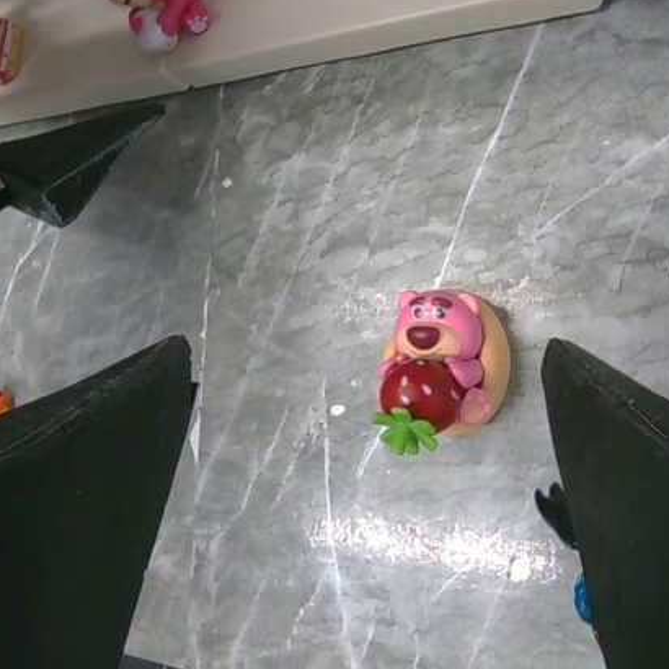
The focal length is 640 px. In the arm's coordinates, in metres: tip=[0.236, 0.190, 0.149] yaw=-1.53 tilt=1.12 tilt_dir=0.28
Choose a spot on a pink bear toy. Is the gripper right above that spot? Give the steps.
Pink bear toy: at (165, 0)
Spot straight below the gripper: (527, 372)
Error right in the image ≈ -0.165 m
Error up in the image ≈ 0.191 m
Image right, in the arm's axes = (cos(yaw), sin(yaw)) = (cos(-1.53), sin(-1.53)) = (0.041, -0.999)
Image up, in the arm's axes = (-sin(yaw), cos(yaw)) = (0.999, 0.041)
Move = error right · image right + error up · image up = -0.165 · (0.041, -0.999) + 0.191 · (0.999, 0.041) = (0.184, 0.173) m
Goal = tip + move = (0.236, 0.190) + (0.184, 0.173) = (0.420, 0.363) m
Distance to move = √(0.184² + 0.173²) = 0.253 m
Lined up (within 0.02 m)? 0.253 ≥ 0.02, so no
